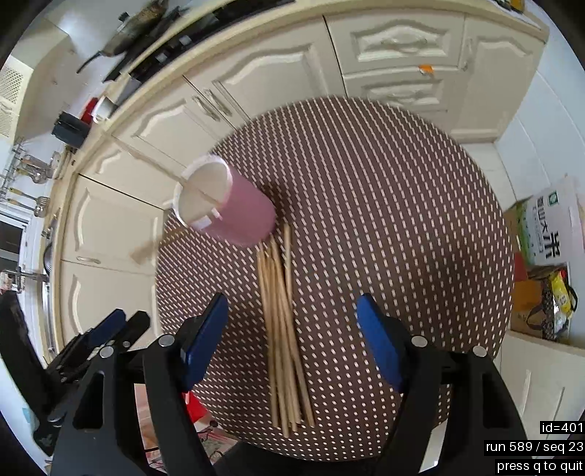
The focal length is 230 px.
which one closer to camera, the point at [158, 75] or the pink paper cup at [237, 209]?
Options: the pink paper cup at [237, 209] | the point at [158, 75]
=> the pink paper cup at [237, 209]
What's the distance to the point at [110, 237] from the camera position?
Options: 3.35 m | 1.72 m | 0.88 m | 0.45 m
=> 0.88 m
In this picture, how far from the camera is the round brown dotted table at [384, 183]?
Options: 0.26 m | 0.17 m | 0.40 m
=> 0.26 m
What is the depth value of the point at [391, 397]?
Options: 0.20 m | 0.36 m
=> 0.20 m
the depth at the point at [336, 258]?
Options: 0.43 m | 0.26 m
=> 0.26 m
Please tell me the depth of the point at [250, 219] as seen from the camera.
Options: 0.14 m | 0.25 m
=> 0.25 m
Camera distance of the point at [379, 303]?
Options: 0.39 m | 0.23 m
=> 0.23 m
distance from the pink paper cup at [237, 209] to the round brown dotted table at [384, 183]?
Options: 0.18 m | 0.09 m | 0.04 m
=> 0.18 m
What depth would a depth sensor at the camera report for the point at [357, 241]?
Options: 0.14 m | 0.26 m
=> 0.26 m
